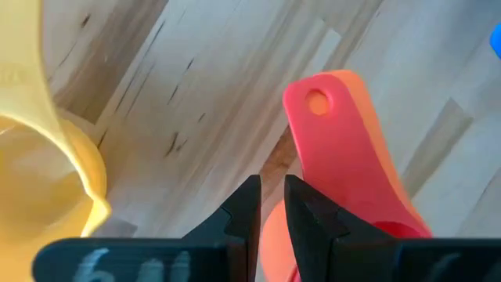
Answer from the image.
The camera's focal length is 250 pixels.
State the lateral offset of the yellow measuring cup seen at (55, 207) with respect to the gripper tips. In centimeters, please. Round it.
For the yellow measuring cup seen at (55, 207): 11 centimeters to the left.

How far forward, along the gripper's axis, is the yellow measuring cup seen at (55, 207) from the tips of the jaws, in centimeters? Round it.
About 1 centimeter, forward only.

